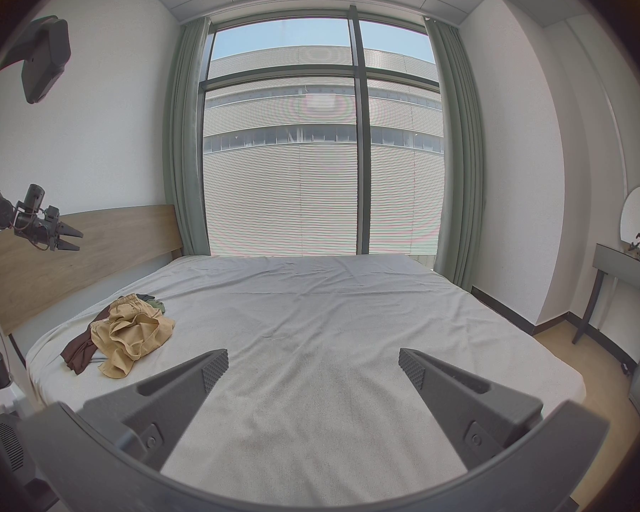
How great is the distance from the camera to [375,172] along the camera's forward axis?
54.06 inches

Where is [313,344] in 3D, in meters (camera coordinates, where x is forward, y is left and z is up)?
(0.500, 0.017, -0.255)

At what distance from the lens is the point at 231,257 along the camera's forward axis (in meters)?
1.404

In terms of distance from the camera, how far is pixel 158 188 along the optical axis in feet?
3.865

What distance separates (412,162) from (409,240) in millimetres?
662

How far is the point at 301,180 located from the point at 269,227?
47.8 centimetres

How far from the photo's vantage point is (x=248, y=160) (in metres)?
1.391

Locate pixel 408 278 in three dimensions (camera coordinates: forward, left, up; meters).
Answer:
(0.966, -0.493, -0.124)

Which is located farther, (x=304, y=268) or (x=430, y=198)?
(x=430, y=198)

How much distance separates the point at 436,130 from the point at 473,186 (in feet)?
1.917

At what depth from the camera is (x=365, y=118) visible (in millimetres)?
1240

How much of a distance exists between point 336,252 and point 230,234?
950 mm

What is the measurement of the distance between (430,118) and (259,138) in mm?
1496

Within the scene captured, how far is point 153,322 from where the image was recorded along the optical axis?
17.42 inches

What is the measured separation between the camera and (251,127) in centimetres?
132.6

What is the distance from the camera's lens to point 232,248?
1541 millimetres

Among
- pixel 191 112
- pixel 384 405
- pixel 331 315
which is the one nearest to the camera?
pixel 384 405

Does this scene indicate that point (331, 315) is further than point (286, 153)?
No

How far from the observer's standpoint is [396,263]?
1233 mm

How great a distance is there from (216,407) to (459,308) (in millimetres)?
874

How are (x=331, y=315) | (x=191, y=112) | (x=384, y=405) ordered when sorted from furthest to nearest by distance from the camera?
(x=191, y=112)
(x=331, y=315)
(x=384, y=405)

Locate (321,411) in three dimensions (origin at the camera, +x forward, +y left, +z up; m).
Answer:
(0.300, -0.006, -0.311)

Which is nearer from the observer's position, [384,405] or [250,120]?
[384,405]
